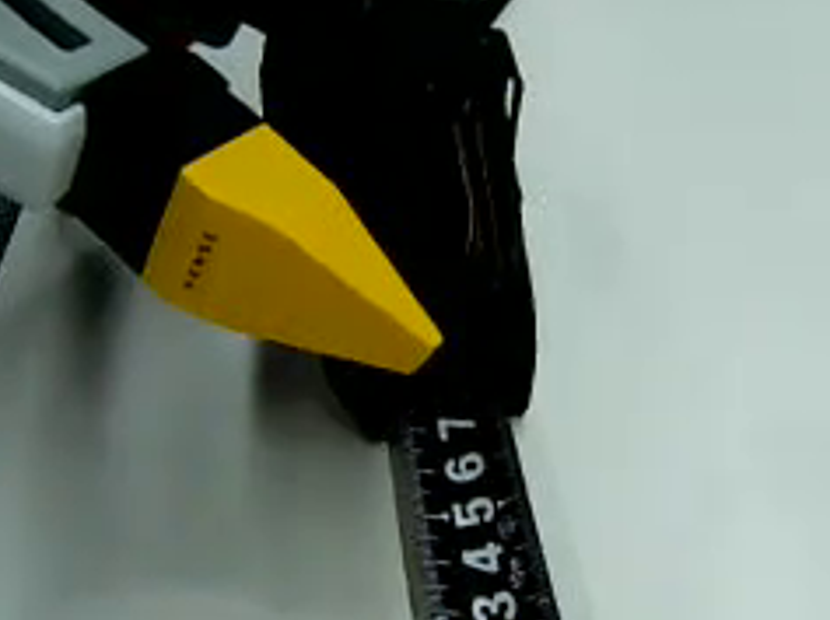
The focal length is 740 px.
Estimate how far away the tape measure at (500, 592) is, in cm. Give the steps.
True span ~ 2.2 cm
Endpoints: (418, 615), (546, 581)
Apparent span = sqrt((546 - 418)**2 + (615 - 581)**2) = 132 px
Distance = focal length * true span / apparent span = 740 * 2.2 / 132 = 12.3 cm
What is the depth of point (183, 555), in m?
0.15
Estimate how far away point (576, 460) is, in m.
0.16
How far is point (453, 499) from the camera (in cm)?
13.8
